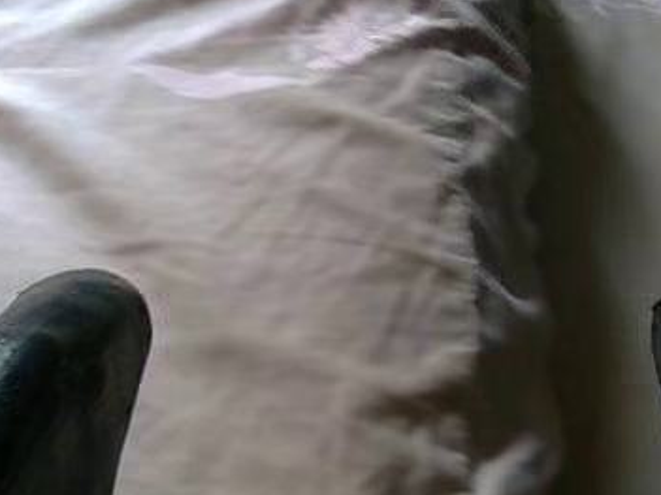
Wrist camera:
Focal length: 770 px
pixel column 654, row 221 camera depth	425mm
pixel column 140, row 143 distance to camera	321mm
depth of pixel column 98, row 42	385mm
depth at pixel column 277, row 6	368mm
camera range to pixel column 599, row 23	522mm
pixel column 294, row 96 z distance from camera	323mm
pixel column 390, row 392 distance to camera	225mm
